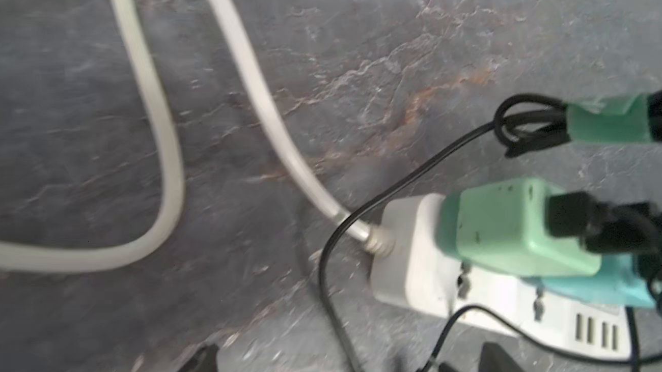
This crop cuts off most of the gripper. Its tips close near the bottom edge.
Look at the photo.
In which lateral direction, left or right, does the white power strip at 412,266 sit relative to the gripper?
Right.
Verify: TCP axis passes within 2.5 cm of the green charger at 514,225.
No.
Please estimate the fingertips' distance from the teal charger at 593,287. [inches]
Around 4.2 in.
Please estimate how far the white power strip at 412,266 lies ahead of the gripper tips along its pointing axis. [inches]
Around 2.0 in.
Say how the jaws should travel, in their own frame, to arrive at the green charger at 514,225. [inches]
2.2 in right; 0.9 in up; 1.3 in forward.
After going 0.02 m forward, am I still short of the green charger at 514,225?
Yes.
